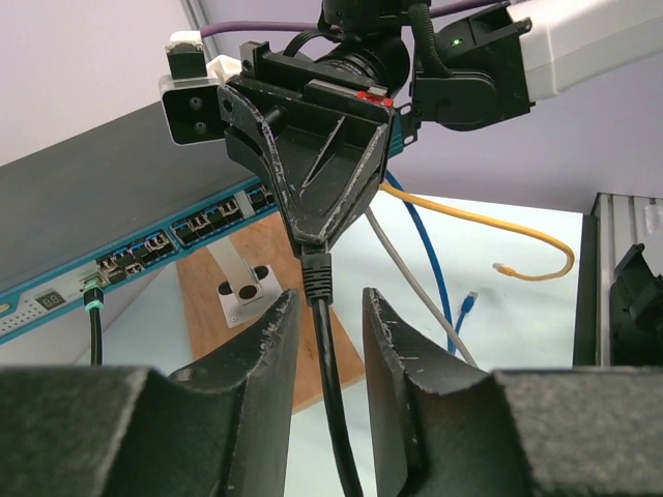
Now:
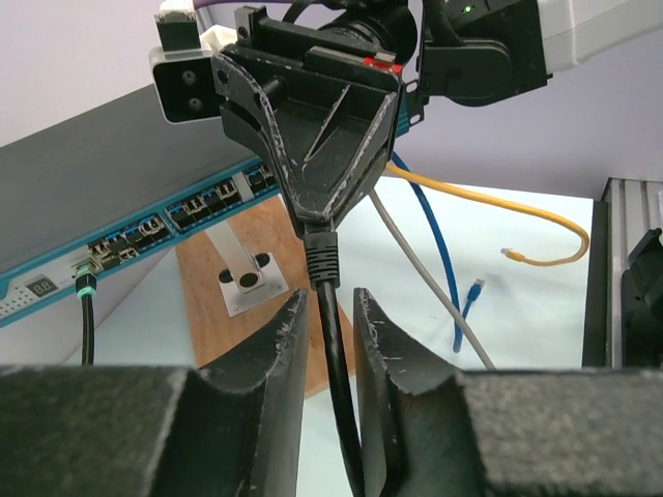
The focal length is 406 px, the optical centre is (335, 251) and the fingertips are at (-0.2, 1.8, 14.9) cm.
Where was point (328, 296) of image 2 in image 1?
[322, 312]
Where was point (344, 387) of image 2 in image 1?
[336, 394]
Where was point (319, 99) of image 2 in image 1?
[317, 128]
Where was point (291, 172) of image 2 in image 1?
[290, 197]
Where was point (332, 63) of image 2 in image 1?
[328, 96]
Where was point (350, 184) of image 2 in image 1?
[344, 209]
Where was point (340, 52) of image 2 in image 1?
[336, 85]
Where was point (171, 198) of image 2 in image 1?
[176, 215]
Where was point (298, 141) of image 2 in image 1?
[297, 167]
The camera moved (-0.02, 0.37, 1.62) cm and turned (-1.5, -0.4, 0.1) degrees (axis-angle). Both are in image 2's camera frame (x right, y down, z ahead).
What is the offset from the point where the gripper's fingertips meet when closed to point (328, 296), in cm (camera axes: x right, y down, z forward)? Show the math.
Match in image 1: (322, 312)
Lens distortion: small
Corrected for the turn = (322, 312) rotated by (1.5, 0.4, -0.1) degrees = (325, 301)
Shift in y = 301 − 296 = 5 px, too small to triangulate
Depth by eye ≈ 14.4 cm
Right of the camera = (x − centre x) × depth / focal length = (328 − 335) × 14.4 / 406 = -0.2 cm
Down from the camera = (y − centre y) × depth / focal length = (296 − 251) × 14.4 / 406 = 1.6 cm
From the fingertips = (right, down, depth) − fingertips = (-0.2, 1.6, 14.4) − (-0.2, 1.8, 14.9) = (0.0, -0.2, -0.5) cm
Between the fingers? yes
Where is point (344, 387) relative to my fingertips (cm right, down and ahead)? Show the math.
Match in image 1: (336, 394)
Lens distortion: small
Corrected for the turn = (336, 394) rotated by (1.5, 0.4, -0.1) degrees = (339, 382)
Shift in x = 339 − 344 = -5 px, too small to triangulate
Depth by eye ≈ 13.5 cm
Right of the camera = (x − centre x) × depth / focal length = (344 − 335) × 13.5 / 406 = 0.3 cm
Down from the camera = (y − centre y) × depth / focal length = (387 − 251) × 13.5 / 406 = 4.5 cm
From the fingertips = (right, down, depth) − fingertips = (0.3, 4.5, 13.5) − (-0.2, 1.8, 14.9) = (0.5, 2.7, -1.4) cm
Between the fingers? maybe
